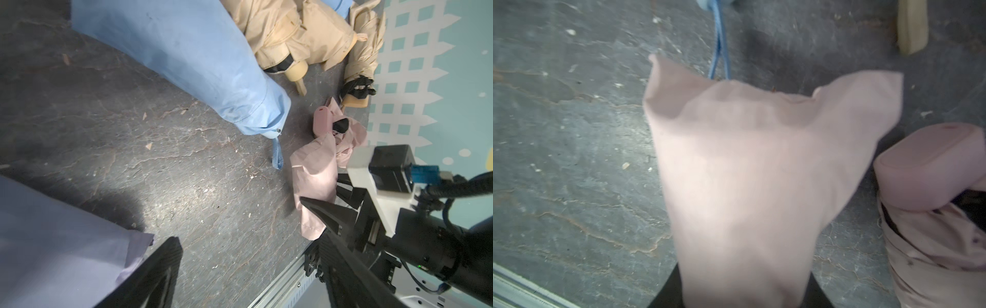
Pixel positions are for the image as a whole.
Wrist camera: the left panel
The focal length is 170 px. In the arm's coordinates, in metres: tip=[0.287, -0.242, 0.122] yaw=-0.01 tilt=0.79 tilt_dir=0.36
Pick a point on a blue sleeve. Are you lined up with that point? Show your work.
Blue sleeve: pixel (173, 53)
Going straight down, the gripper lands at: (175, 186)
Offset right in the image ~ -0.008 m
Offset up in the image ~ 0.104 m
Image right, in the arm's axes = (cos(yaw), sin(yaw)) = (cos(-0.01), sin(-0.01)) = (1.000, -0.010)
Image up, in the arm's axes = (-sin(yaw), cos(yaw)) = (0.010, 1.000)
Move = offset right * image right + offset up * image up = -0.008 * (1.000, -0.010) + 0.104 * (0.010, 1.000) = (-0.007, 0.104) m
Goal = tip + move = (0.287, -0.242) + (-0.007, 0.104) = (0.280, -0.138) m
Distance to move = sqrt((-0.007)**2 + 0.104**2) = 0.104 m
Lined up (within 0.02 m)? 0.104 >= 0.02, so no
